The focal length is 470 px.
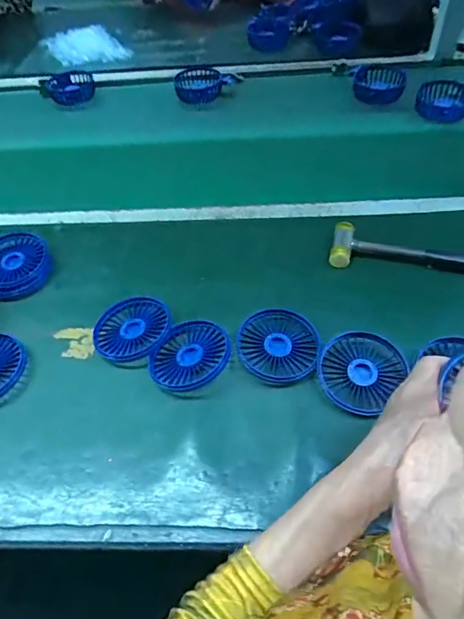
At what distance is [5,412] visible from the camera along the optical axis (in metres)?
0.476

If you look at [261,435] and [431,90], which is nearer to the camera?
[261,435]

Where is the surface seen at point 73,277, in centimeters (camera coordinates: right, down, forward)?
(-19.6, -4.0, 57.3)

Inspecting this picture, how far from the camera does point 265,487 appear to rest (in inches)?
17.28

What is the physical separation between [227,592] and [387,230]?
47.6 centimetres

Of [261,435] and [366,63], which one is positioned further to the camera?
[366,63]

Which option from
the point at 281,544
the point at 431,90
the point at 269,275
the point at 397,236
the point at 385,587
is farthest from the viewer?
the point at 431,90

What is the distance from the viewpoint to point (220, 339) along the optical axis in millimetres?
492

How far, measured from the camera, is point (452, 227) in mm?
617

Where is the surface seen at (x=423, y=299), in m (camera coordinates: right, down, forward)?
(0.223, -0.012, 0.547)

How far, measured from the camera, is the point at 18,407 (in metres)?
0.479

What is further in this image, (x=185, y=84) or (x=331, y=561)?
(x=185, y=84)

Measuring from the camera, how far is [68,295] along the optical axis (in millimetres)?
562

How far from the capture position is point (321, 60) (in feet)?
3.065

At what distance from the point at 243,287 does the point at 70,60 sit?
2.213ft

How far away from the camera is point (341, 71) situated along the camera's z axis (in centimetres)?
91.5

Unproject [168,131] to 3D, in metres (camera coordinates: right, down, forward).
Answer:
(-0.108, -0.300, 0.788)

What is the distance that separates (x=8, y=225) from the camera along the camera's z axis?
636mm

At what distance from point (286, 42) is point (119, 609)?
1225 mm

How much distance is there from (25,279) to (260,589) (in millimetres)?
437

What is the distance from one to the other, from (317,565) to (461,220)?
1.580 feet

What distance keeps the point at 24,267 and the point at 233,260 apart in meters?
0.260

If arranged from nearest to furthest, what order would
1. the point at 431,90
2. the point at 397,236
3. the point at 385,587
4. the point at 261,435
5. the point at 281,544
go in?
the point at 385,587, the point at 281,544, the point at 261,435, the point at 397,236, the point at 431,90
